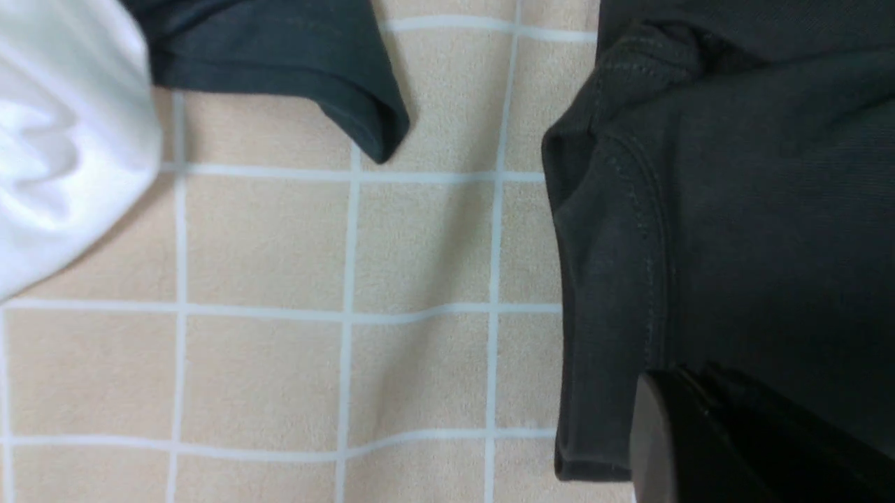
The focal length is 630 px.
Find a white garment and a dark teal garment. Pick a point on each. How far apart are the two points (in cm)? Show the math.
White garment: at (79, 123), depth ≈ 15.1 cm
Dark teal garment: at (287, 47), depth ≈ 15.1 cm
Offset across the image ≈ 5.3 cm
Depth offset = 15.1 - 15.1 = 0.0 cm
Straight-line distance = √(offset across the image² + depth offset²) = √(5.3² + 0.0²) = 5.3 cm
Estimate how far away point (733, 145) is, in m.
0.158
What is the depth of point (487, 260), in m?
0.181
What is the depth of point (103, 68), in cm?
14.8
